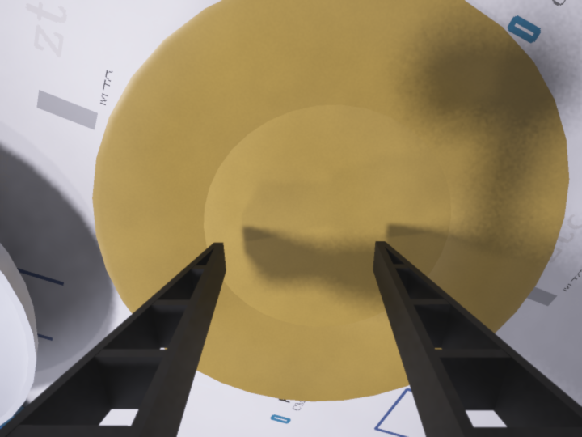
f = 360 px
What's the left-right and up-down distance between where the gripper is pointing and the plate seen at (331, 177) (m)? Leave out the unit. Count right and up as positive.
(0.013, 0.026)
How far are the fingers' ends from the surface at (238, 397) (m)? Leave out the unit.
0.123
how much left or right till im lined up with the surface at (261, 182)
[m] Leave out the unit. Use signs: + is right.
-0.016
